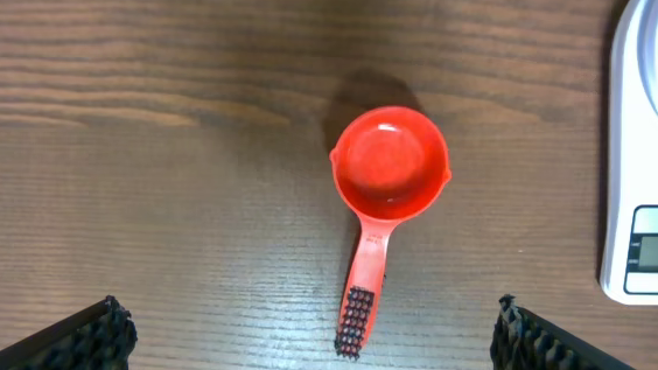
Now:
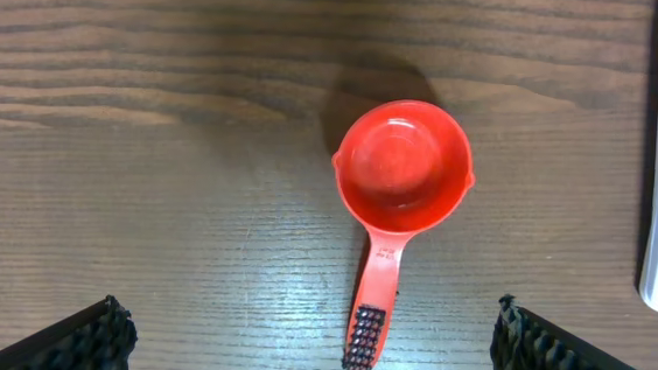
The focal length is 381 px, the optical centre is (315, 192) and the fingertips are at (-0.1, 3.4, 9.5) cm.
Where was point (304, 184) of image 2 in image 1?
[305, 180]
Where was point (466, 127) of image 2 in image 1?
[446, 133]
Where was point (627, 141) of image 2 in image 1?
[584, 150]
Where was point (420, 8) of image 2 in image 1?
[407, 34]
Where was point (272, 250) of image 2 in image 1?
[275, 238]
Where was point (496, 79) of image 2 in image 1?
[471, 95]
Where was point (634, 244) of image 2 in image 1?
[594, 241]
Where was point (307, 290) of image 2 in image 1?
[305, 275]
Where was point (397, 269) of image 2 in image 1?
[384, 253]
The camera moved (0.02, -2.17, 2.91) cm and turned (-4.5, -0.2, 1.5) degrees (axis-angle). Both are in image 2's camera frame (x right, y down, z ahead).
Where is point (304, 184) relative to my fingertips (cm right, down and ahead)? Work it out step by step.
In image 1: (305, 180)
Lens distortion: small
Corrected for the turn = (305, 180) rotated by (4.5, 0.2, -1.5) degrees = (306, 150)
Parallax in y = 150 − 184 = -34 px
Pixels from centre = 150 − 192 = -42 px
Depth = (focal length × move down − pixels from centre × move ahead) / parallax = (381 × (-2.17) − (-42) × 2.91) / (-34) = (-826.77 − (-122.22)) / (-34) = -704.55 / (-34) = 20.7 cm
Right of the camera = (x − centre x) × depth / focal length = (304 − 315) × 20.7 / 381 = -0.6 cm
Down from the camera = (y − centre y) × depth / focal length = (184 − 192) × 20.7 / 381 = -0.4 cm
From the fingertips = (right, down, depth) − fingertips = (-0.6, -0.4, 20.7) − (-0.1, 3.4, 9.5) = (-0.5, -3.8, 11.2) cm
If I closed now, would that point be between the fingertips? no
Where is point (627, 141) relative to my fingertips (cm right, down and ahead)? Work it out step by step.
In image 1: (584, 150)
Lens distortion: small
Corrected for the turn = (584, 150) rotated by (4.5, 0.2, -1.5) degrees = (588, 112)
Parallax in x = 588 − 627 = -39 px
Pixels from centre = 588 − 315 = 273 px
Depth = (focal length × move right − pixels from centre × move ahead) / parallax = (381 × 0.02 − 273 × 2.91) / (-39) = (7.62 − 794.43) / (-39) = -786.81 / (-39) = 20.2 cm
Right of the camera ≈ 16.8 cm
Down from the camera ≈ -2.7 cm
From the fingertips = (right, down, depth) − fingertips = (16.8, -2.7, 20.2) − (-0.1, 3.4, 9.5) = (16.9, -6.1, 10.7) cm
If I closed now, would that point be between the fingertips? no
